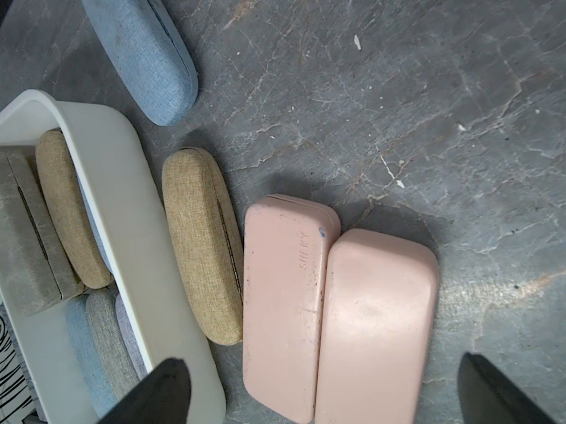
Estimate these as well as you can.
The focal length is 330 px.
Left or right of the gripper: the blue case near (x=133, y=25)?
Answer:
Left.
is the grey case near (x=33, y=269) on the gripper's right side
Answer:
No.
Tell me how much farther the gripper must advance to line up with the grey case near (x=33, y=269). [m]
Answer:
0.20 m.
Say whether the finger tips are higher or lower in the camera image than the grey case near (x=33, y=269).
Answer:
Lower.
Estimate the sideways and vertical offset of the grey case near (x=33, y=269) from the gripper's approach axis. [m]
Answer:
Left 0.30 m / down 0.13 m.
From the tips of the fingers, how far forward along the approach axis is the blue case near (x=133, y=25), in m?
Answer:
0.21 m.
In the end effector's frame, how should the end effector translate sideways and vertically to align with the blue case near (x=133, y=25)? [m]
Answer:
Left 0.15 m / up 0.08 m.
